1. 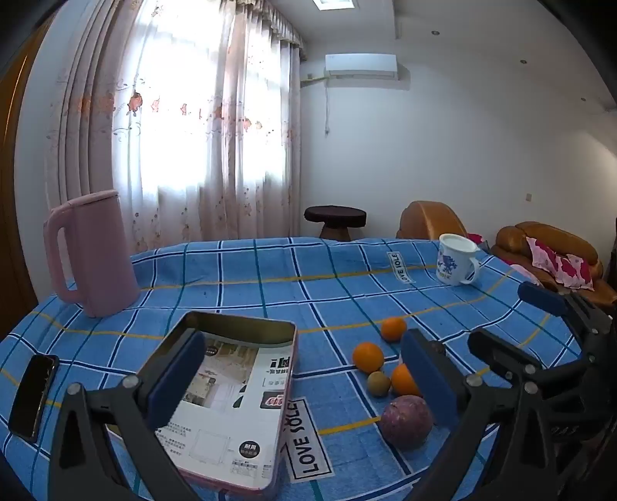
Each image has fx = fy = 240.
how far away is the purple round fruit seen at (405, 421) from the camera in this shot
15 centimetres
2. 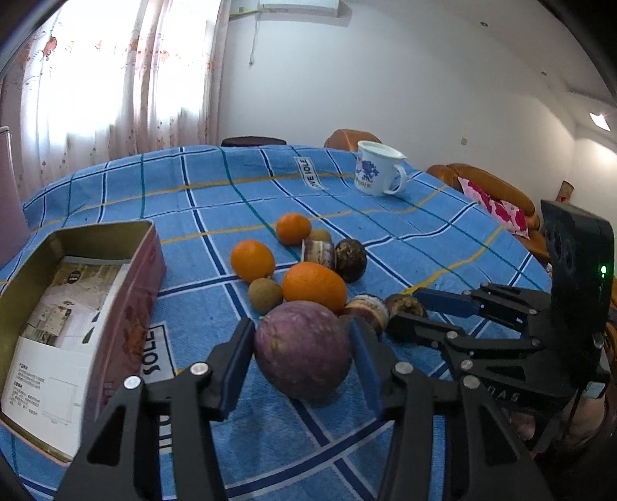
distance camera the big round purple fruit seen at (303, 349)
9 centimetres
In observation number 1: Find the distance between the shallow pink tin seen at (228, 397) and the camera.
21 centimetres
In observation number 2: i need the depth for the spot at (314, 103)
202 centimetres
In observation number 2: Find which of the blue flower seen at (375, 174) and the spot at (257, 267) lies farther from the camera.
the blue flower seen at (375, 174)
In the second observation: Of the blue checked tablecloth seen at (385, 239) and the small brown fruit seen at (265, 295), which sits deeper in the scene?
the blue checked tablecloth
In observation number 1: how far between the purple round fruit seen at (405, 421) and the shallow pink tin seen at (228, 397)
18 centimetres
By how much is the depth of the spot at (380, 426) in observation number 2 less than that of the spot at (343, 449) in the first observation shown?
5 centimetres
